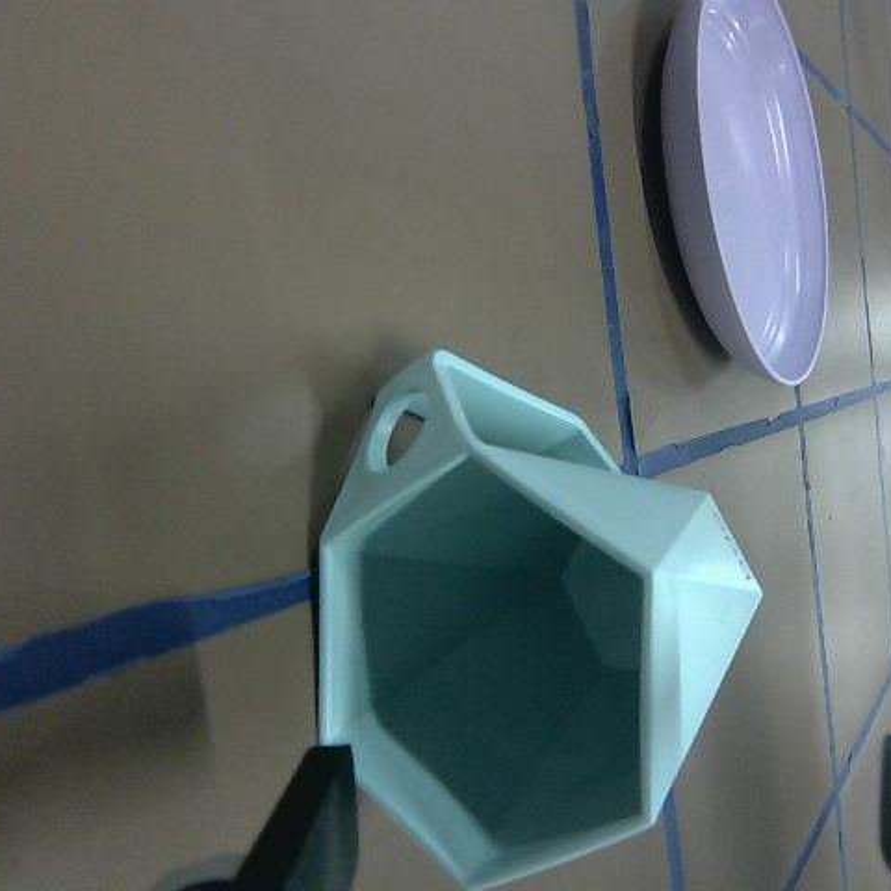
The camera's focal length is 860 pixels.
In the wrist camera view, aligning the jaws with the plate near <737, 119> takes a move of 8.2 centimeters to the right and 19.3 centimeters up.
The approach-axis offset between the TCP and the plate near <737, 119> is 30.3 centimeters.
